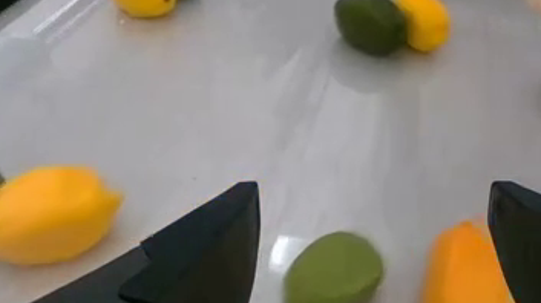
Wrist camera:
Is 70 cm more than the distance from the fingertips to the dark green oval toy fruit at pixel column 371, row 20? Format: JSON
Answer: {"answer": true}
